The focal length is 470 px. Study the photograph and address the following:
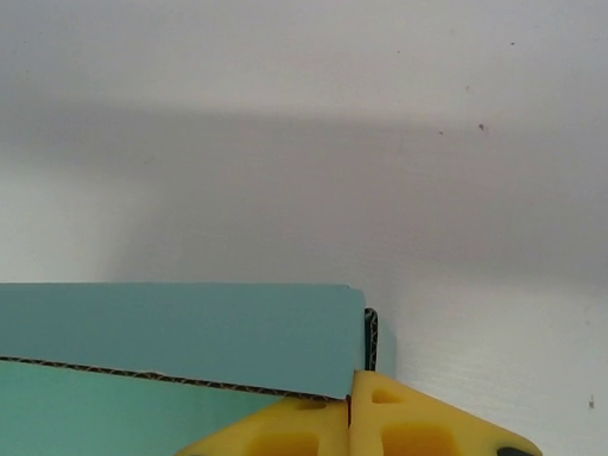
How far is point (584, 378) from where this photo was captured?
0.597 ft

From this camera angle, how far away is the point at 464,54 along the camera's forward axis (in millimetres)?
216

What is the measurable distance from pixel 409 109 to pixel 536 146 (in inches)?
2.37

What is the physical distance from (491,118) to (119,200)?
7.44 inches

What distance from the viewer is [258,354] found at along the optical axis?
3.73 inches

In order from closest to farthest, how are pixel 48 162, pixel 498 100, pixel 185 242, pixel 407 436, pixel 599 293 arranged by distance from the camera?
pixel 407 436
pixel 599 293
pixel 498 100
pixel 185 242
pixel 48 162

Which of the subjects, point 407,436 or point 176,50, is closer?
point 407,436

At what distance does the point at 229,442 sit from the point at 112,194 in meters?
0.205

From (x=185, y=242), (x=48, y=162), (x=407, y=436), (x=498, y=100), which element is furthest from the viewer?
(x=48, y=162)

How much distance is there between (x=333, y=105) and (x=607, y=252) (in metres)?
0.140

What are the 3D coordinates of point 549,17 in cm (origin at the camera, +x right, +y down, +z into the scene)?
(11.6, -10.0, 20.9)

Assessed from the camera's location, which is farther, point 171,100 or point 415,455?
point 171,100

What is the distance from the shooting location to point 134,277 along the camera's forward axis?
0.237 metres

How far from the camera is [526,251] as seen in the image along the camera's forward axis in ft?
0.640

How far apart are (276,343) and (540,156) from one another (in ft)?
0.532

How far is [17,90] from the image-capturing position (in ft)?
0.898

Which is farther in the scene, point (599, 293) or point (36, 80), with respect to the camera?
point (36, 80)

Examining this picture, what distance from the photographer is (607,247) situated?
187 millimetres

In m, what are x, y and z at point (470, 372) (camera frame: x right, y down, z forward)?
(0.071, 0.061, 0.193)

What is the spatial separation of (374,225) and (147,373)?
13.7 cm

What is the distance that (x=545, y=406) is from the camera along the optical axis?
0.603 feet

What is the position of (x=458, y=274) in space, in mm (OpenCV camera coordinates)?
(68, 21, 200)

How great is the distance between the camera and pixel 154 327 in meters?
0.106
